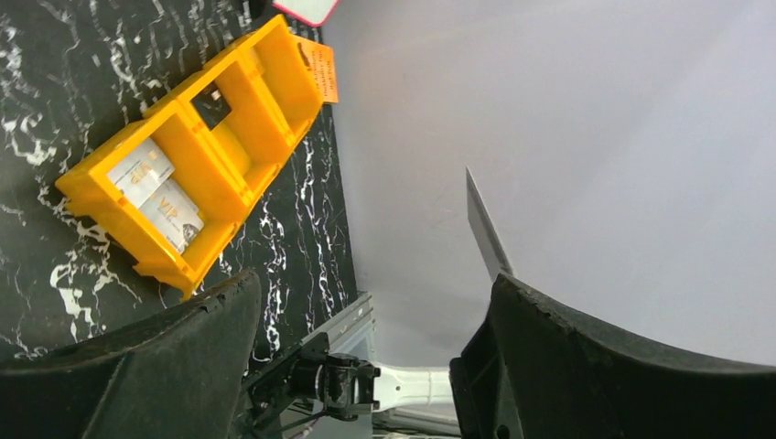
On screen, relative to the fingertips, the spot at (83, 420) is lower.
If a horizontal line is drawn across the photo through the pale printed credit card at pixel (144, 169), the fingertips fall below it.
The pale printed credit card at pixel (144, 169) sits 36.5 centimeters from the gripper's fingertips.
